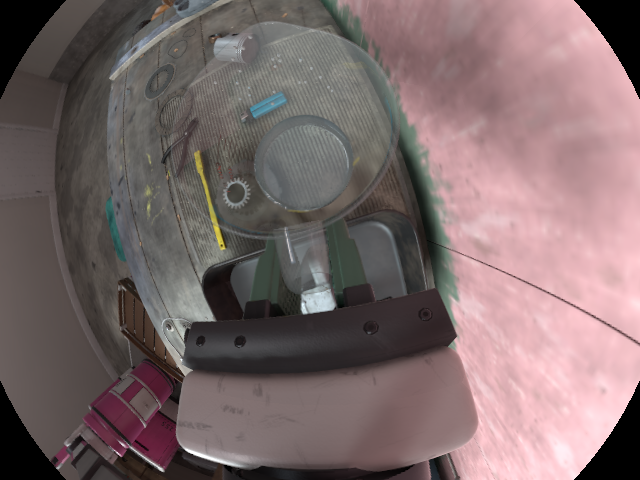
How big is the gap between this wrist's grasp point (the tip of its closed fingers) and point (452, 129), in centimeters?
17.4

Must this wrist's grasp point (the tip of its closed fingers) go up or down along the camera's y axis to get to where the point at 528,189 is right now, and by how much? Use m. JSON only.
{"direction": "up", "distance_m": 0.038}

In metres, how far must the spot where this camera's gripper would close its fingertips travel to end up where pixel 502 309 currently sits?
0.201

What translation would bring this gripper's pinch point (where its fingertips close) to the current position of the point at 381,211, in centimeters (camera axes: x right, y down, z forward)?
(7.5, -3.6, 10.1)

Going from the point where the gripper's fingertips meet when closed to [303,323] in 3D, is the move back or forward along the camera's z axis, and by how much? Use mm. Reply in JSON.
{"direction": "back", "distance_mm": 67}

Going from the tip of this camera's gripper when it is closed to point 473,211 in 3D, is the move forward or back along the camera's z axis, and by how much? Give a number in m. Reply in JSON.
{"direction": "forward", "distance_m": 0.041}

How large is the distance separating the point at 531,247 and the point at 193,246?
1.456 ft

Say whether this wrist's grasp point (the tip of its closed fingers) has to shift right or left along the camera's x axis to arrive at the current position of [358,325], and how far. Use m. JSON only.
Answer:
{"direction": "right", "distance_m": 0.017}

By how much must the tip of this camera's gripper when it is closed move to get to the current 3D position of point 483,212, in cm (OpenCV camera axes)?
(15.9, -2.9, 2.4)

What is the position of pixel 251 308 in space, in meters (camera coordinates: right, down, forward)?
(-0.027, 0.027, 0.078)

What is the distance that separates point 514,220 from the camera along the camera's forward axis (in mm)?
115

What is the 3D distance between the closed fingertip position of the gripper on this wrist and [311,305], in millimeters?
168

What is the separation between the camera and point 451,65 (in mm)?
108

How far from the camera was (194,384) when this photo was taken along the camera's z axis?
0.050m

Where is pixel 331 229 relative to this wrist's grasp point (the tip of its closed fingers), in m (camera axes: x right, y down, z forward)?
(0.011, -0.008, -0.023)

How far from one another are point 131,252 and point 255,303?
0.485m

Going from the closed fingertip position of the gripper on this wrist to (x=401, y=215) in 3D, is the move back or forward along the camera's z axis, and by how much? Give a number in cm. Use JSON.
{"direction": "forward", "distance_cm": 10.0}

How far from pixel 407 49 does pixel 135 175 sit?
527 millimetres

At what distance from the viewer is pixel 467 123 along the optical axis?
13.1 cm

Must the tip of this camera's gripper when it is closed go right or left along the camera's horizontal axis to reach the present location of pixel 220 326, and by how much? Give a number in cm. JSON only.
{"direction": "left", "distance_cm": 3.2}
